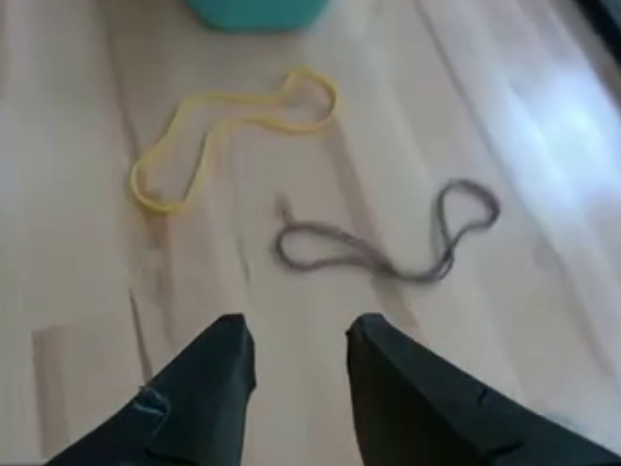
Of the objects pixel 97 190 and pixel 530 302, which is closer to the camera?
pixel 97 190

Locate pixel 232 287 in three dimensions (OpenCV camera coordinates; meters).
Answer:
(-0.037, 0.026, 0.278)

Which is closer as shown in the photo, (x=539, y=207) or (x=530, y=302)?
(x=530, y=302)

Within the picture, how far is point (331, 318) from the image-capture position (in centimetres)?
28.5

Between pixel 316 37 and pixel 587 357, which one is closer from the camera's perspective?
pixel 587 357

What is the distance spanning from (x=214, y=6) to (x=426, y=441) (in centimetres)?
31.7

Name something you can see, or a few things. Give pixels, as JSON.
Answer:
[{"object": "grey band", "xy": [388, 264]}, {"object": "yellow band", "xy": [220, 128]}]

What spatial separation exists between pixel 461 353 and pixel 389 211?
0.272 feet

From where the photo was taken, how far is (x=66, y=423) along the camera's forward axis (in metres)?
0.228

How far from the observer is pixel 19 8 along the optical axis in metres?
0.326

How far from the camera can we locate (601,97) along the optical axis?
1.392ft

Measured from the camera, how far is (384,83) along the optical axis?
37.4 centimetres

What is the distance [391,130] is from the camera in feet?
1.170

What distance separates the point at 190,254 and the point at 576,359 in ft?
0.658

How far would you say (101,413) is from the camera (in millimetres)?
234

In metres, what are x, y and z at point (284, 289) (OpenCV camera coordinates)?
(-0.013, 0.027, 0.286)

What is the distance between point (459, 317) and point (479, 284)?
25 mm

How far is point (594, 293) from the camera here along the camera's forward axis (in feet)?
1.106
